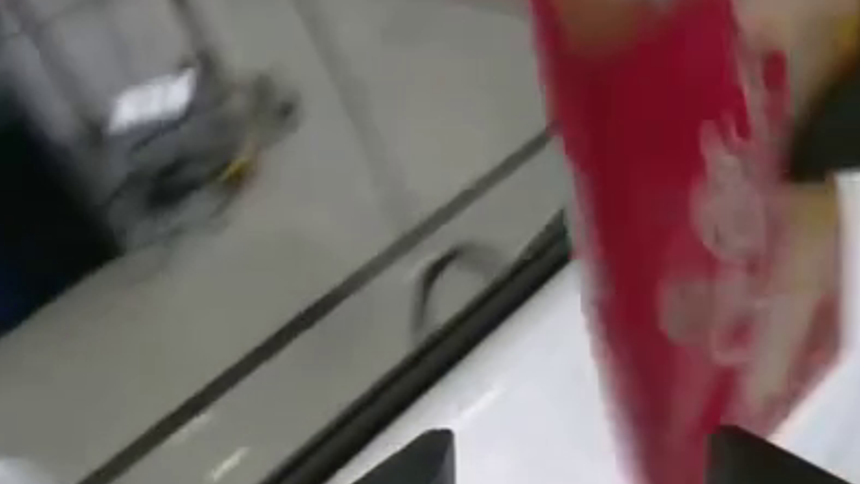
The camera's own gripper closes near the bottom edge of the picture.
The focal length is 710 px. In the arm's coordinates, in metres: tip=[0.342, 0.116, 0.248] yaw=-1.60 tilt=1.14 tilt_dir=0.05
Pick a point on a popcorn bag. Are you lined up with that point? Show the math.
Popcorn bag: pixel (701, 35)
Going straight down, the gripper lands: below the image
Offset right in the image ~ 0.030 m
Offset up in the image ~ 0.069 m
Image right, in the arm's axes = (cos(yaw), sin(yaw)) = (cos(-1.60), sin(-1.60)) = (-0.029, -1.000)
Image up, in the arm's axes = (-sin(yaw), cos(yaw)) = (1.000, -0.029)
Move = offset right * image right + offset up * image up = 0.030 * (-0.029, -1.000) + 0.069 * (1.000, -0.029) = (0.068, -0.032) m
New position = tip + move = (0.342, 0.116) + (0.068, -0.032) = (0.410, 0.084) m
Length of the move = sqrt(0.068**2 + (-0.032)**2) = 0.075 m
Lined up (within 0.02 m)? 0.075 >= 0.02, so no
